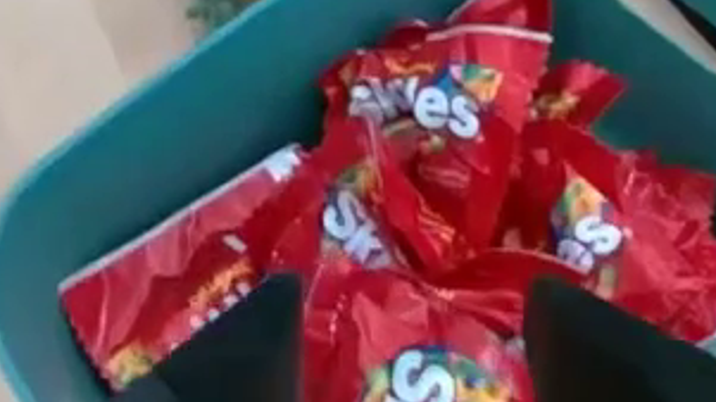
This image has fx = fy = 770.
Input: From where this photo was taken, how far away is pixel column 208, row 372 in m? Return JSON.
Output: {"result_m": 0.073}
Input: From where this photo was taken, how far away is pixel column 524, row 381 in m? Return JSON.
Output: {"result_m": 0.167}
Input: From where this photo was taken, how far away is pixel column 210, row 22 in m? Return JSON.
Output: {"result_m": 0.294}
